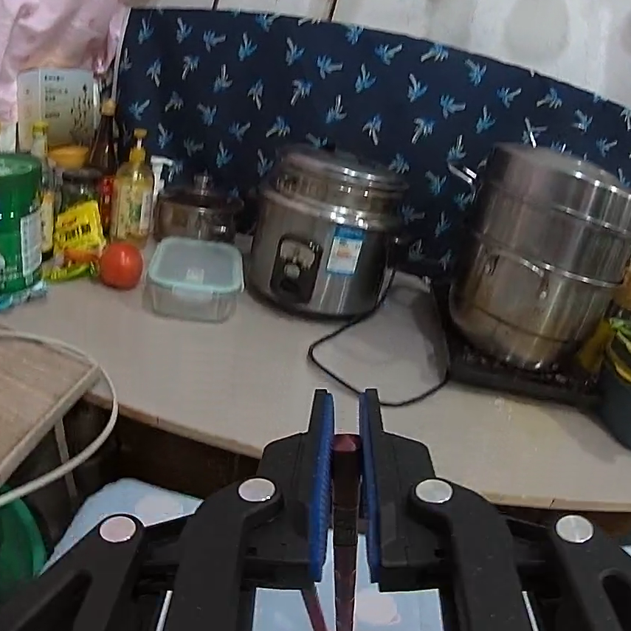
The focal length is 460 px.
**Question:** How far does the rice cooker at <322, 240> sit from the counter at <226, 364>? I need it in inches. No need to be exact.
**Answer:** 9 inches

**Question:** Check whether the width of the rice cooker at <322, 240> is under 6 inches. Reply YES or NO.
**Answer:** NO

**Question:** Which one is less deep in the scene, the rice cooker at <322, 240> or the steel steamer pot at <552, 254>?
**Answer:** The steel steamer pot

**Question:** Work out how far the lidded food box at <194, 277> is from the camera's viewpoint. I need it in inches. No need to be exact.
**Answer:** 26 inches

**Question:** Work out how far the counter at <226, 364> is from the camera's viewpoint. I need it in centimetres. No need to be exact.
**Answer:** 58 centimetres

